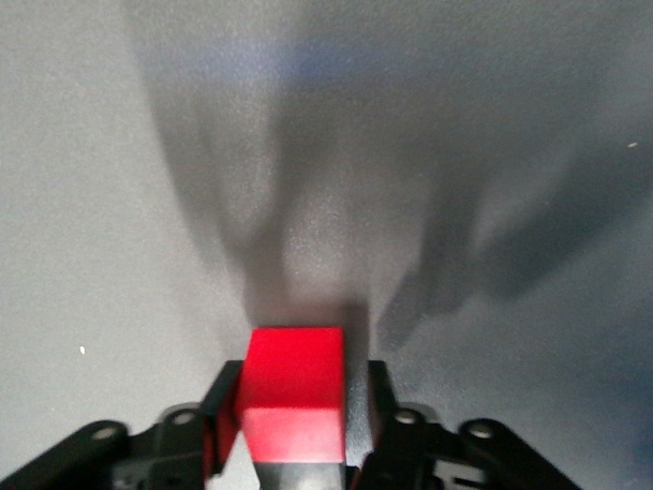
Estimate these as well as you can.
1. depth from camera for the spot at pixel <48, 470>
Measure in m. Tell me briefly.
Roughly 0.094 metres from the viewpoint.
2. Guess how far the spot at pixel <402, 325> is from the lens. Measure in m. Answer in a sentence.
It's 0.154 metres away.
3. the depth at the spot at pixel <401, 139>, in m? Tell me briefly.
Estimated at 0.114 metres.
4. Length of the straight line joining the spot at pixel <401, 139> and the spot at pixel <1, 325>, in m? Answer in a sentence.
That's roughly 0.177 metres.
5. Under 0.3 metres from the camera, the spot at pixel <109, 92>? Return a boolean.
True
6. Straight-line distance, the spot at pixel <48, 470> to the spot at pixel <109, 92>, in m? Answer in a sentence.
It's about 0.094 metres.
